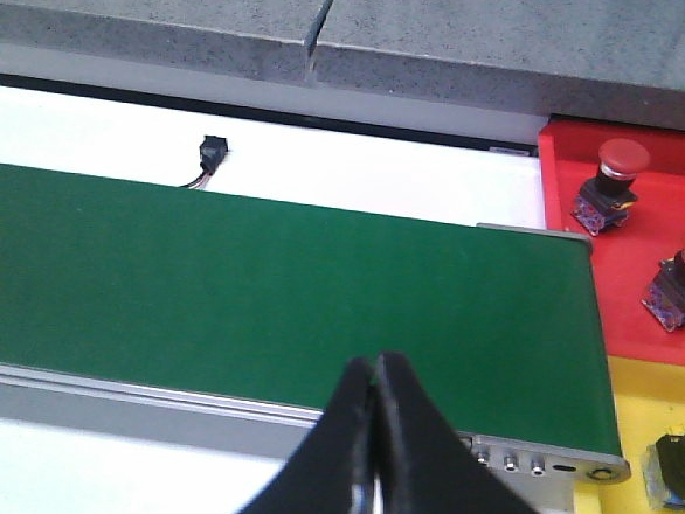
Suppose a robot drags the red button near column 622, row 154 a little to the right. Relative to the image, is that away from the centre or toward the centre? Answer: away from the centre
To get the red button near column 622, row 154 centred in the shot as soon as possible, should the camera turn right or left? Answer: right
